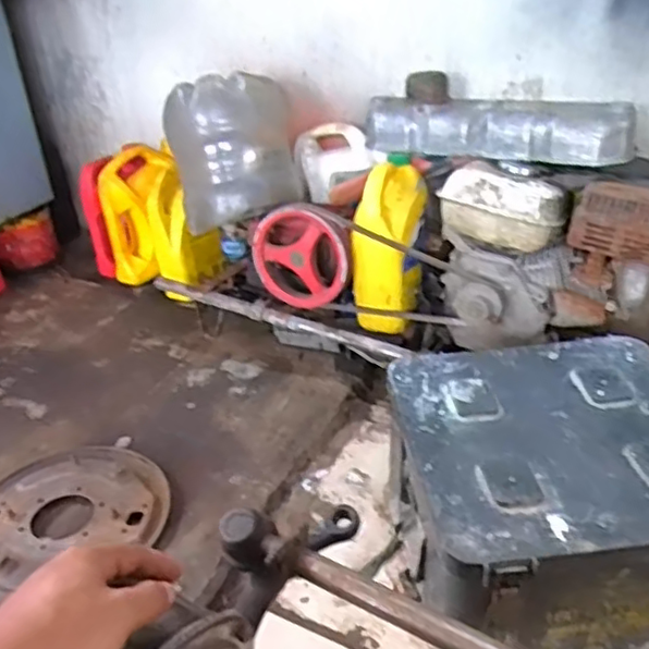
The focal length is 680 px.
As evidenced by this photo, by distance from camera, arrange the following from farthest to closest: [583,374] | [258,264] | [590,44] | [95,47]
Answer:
[95,47] > [258,264] > [590,44] > [583,374]

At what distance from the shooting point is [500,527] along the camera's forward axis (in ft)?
2.307

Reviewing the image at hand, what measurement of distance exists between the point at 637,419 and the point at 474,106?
1.857 ft

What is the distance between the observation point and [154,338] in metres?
1.379

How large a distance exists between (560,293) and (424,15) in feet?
1.658

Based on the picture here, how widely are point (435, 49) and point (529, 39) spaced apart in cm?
15.2

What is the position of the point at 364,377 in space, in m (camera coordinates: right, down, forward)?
(0.072, 0.096, 1.238)

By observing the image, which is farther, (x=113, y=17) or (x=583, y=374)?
(x=113, y=17)

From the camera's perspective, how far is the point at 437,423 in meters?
0.845

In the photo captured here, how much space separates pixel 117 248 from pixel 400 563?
86.7cm

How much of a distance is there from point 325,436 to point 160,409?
0.290 m

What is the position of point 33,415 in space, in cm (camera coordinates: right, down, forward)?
(-49.3, 15.4, 115.5)

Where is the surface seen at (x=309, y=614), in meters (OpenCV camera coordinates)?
(-0.019, 0.370, 0.871)

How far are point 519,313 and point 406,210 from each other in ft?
0.812

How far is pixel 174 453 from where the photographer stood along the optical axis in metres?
1.111

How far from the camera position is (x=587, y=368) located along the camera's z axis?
3.018 ft

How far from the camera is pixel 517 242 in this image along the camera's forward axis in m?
1.040

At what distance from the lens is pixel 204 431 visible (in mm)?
1135

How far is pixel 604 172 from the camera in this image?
3.406 feet

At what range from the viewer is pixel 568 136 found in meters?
1.045

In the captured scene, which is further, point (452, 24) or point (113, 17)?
point (113, 17)

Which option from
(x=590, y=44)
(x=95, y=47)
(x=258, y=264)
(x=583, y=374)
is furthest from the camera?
(x=95, y=47)

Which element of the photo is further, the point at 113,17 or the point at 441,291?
the point at 113,17
